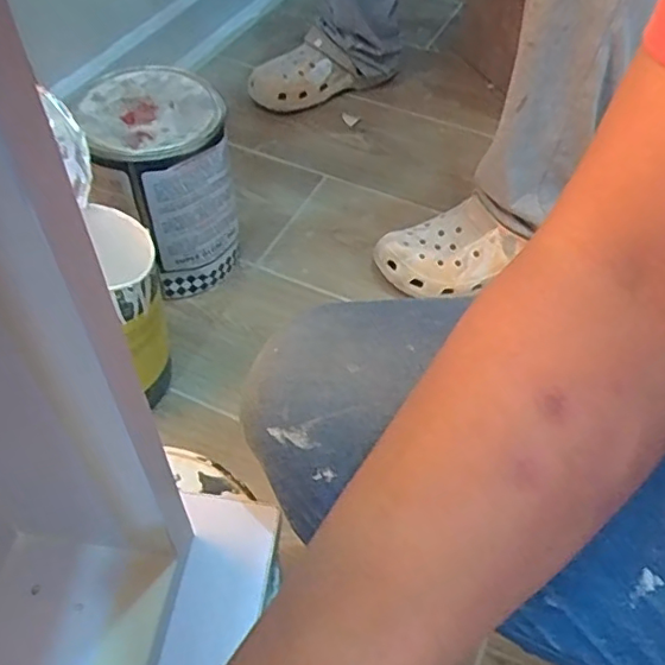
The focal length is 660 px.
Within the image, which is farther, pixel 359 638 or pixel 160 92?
pixel 160 92

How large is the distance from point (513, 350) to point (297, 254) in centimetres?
61.5

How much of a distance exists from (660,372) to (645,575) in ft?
0.306

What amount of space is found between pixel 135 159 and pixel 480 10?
0.684 m

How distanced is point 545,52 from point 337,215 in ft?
1.136

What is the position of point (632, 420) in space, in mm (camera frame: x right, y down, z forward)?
(110, 32, 243)

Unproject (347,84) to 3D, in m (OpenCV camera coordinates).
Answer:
(0.023, -0.391, 1.046)

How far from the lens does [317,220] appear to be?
2.885 feet

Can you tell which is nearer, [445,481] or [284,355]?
[445,481]

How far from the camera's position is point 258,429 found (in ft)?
1.139

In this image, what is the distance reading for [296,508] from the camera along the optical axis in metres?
0.352

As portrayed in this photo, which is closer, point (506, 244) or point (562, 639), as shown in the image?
point (562, 639)

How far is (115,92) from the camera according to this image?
0.685 meters

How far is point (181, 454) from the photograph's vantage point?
0.427 m

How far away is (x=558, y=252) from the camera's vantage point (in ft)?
0.852

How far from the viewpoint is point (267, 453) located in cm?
34.8

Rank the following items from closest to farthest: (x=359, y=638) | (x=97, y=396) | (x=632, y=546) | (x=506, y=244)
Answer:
(x=359, y=638) < (x=97, y=396) < (x=632, y=546) < (x=506, y=244)

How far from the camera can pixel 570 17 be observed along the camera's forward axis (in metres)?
0.601

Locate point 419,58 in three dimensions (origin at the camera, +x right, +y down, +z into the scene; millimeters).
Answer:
(147, -462, 1119)

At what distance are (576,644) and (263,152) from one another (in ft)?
2.638

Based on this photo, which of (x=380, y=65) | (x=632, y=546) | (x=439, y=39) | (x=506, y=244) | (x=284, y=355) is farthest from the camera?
(x=439, y=39)

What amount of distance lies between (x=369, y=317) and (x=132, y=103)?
0.470 m

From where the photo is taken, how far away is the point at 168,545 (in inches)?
13.35
